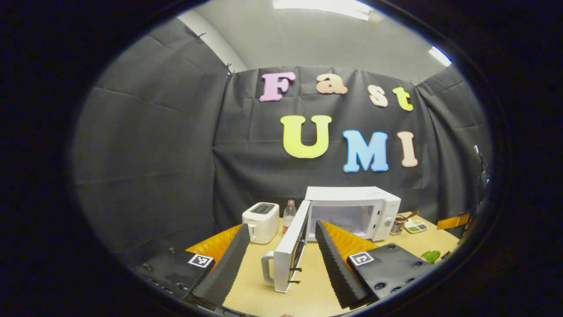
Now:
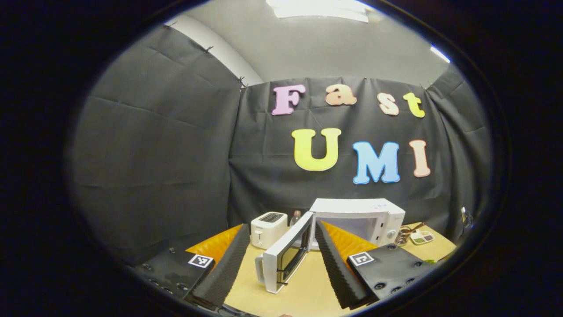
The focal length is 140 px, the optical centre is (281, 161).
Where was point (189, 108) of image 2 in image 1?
[173, 93]
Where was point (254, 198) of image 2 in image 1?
[240, 187]
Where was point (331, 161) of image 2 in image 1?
[322, 148]
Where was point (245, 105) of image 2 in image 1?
[231, 91]
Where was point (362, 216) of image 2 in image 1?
[359, 203]
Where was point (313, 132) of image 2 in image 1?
[303, 118]
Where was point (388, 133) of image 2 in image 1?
[377, 123]
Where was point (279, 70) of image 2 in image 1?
[266, 59]
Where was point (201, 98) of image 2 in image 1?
[187, 82]
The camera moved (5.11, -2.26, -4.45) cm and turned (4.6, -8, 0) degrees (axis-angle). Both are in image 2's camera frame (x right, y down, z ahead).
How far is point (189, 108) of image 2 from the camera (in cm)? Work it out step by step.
Same point in image 1: (173, 93)
Lens distortion: too large to triangulate
Depth ≈ 74.2 cm
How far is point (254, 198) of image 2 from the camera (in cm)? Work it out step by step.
Same point in image 1: (240, 187)
Lens distortion: too large to triangulate
Depth ≈ 101.7 cm
